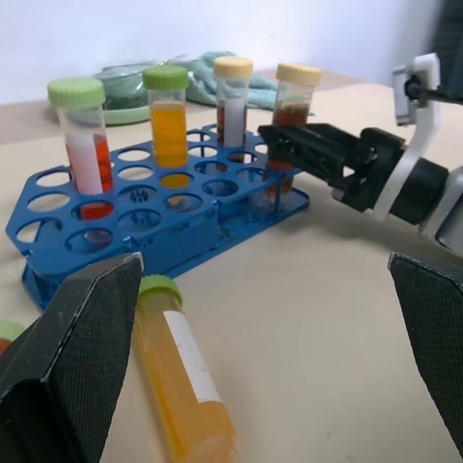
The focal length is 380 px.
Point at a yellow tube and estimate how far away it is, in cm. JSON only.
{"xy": [196, 423], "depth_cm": 16.3}
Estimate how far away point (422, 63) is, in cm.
24.3
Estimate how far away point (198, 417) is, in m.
0.17
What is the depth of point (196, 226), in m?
0.27
